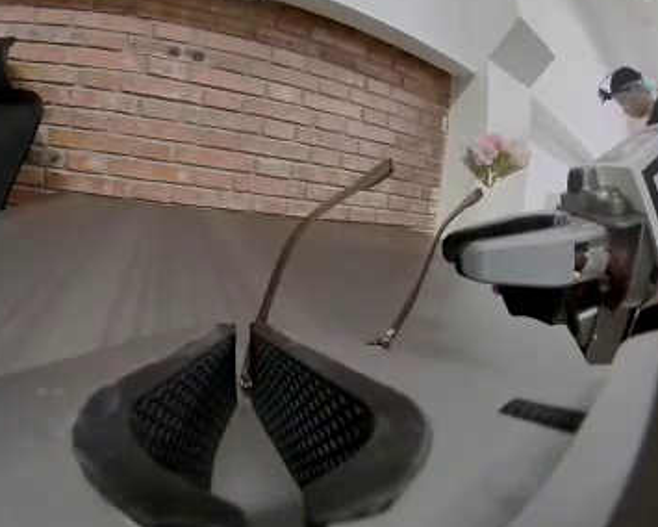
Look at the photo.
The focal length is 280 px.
How far from the camera would you say pixel (47, 219) is? A rough figure will do. Answer: About 32 cm
Which is more close to camera, pixel (258, 314) or pixel (401, 238)? Answer: Pixel (258, 314)
Please determine how far apart pixel (401, 238) and pixel (493, 115) are. A rough figure will do. Answer: About 70 cm
Tell me the distance from the viewpoint to pixel (493, 115). A rough figure will do. Answer: About 104 cm
Range to pixel (336, 238)? A rough figure will do. Answer: About 73 cm
which one is more distant pixel (228, 388) or pixel (88, 23) Answer: Pixel (88, 23)
